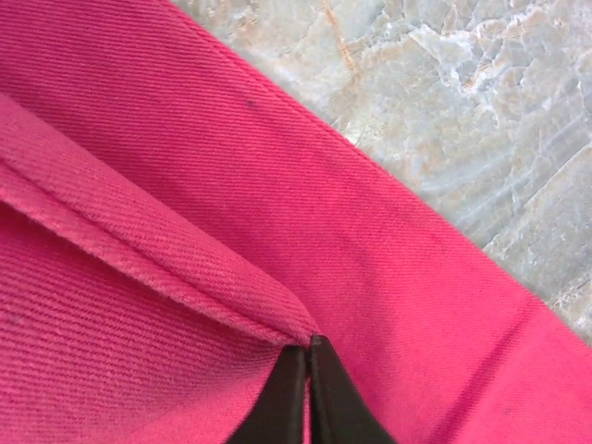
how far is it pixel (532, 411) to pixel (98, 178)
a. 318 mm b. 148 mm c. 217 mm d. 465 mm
c. 217 mm
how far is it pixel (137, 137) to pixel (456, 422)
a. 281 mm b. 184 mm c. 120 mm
b. 184 mm
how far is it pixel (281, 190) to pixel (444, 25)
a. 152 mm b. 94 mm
b. 94 mm
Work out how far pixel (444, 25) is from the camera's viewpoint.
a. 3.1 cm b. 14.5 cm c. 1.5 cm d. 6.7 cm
b. 14.5 cm
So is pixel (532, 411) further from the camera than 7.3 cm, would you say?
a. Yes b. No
a. Yes
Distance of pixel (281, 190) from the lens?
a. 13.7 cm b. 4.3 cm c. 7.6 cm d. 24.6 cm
a. 13.7 cm
